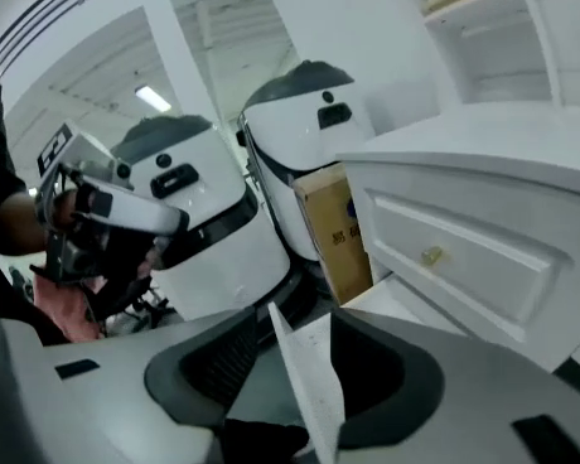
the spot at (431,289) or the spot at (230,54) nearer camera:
spot at (431,289)
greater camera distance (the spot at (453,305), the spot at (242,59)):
spot at (242,59)
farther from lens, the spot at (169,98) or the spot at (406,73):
spot at (169,98)
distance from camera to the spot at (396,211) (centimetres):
27
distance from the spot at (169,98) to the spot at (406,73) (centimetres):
408
